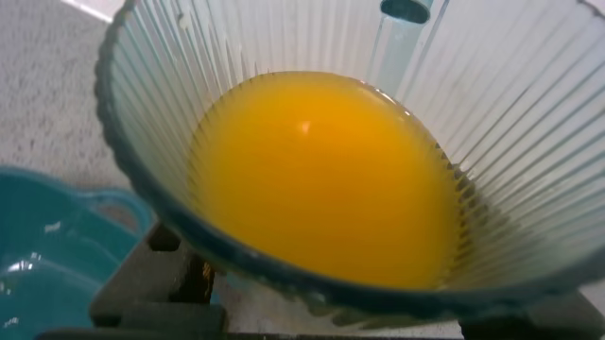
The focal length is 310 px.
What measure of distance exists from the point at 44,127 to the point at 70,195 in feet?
0.481

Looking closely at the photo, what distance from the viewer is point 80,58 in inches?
13.39

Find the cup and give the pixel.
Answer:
(511, 104)

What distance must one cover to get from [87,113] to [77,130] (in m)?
0.023

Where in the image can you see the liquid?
(321, 179)

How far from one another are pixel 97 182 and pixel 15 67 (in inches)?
6.37

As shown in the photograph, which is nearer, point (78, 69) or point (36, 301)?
point (36, 301)

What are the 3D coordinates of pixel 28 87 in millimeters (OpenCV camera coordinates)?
(-271, -86, 303)

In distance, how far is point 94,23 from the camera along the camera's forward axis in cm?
37.2

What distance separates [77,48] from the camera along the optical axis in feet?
1.134

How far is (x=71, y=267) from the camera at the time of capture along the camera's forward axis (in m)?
0.227

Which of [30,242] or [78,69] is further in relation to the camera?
[78,69]

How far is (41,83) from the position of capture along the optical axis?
0.309m

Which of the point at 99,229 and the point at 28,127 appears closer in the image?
the point at 99,229

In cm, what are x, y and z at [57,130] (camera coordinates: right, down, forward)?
(-23.2, -4.1, 28.9)

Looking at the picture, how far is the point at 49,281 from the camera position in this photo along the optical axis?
221 millimetres

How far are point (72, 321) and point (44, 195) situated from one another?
3.63 inches

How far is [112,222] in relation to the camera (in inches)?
7.69

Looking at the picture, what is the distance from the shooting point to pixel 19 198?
199 mm
